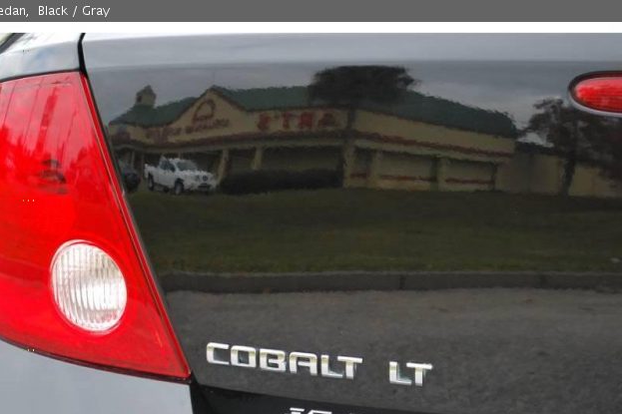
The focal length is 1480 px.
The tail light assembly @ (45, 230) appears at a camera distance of 1.67m.
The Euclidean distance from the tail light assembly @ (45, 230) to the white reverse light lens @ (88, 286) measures 0.08m.
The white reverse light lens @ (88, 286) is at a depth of 1.68m.
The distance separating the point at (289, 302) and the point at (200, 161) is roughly 0.18m.
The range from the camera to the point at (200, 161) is 1.59m.
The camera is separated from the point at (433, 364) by 1.59m.
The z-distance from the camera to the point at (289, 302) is 1.61m.
